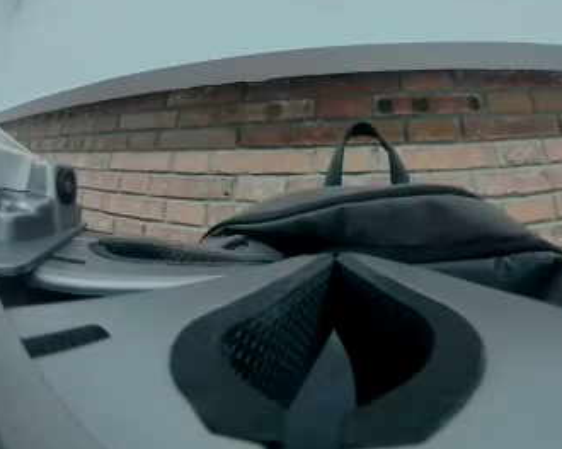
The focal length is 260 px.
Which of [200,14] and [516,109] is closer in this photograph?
[516,109]

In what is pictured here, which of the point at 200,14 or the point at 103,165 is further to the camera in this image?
the point at 103,165

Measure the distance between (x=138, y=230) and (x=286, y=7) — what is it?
61.9 cm

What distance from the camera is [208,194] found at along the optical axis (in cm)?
58.2

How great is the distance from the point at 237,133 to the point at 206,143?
3.24 inches

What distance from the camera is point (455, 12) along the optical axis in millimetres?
266

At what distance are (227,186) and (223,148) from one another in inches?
3.40

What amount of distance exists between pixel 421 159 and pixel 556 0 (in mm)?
452

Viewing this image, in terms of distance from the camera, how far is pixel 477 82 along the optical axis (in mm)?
373

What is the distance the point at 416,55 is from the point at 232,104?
42.4 centimetres

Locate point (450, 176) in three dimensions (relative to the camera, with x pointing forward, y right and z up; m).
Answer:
(0.412, 0.314, 0.074)

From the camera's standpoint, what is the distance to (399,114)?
438 mm

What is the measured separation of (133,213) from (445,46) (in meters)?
0.790

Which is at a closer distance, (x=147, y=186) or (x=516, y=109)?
(x=516, y=109)

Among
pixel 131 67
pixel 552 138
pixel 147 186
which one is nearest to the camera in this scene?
pixel 552 138

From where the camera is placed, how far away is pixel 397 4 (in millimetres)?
299

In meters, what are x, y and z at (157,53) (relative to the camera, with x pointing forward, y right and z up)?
(0.470, -0.293, 0.346)

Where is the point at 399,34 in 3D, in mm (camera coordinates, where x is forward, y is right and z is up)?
(304, 185, 298)

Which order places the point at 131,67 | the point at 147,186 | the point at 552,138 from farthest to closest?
the point at 147,186
the point at 131,67
the point at 552,138

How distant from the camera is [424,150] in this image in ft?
1.396

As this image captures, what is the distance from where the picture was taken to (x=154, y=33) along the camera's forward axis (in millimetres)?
480

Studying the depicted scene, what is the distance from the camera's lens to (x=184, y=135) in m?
0.609

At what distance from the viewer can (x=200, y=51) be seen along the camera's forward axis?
1.412 feet
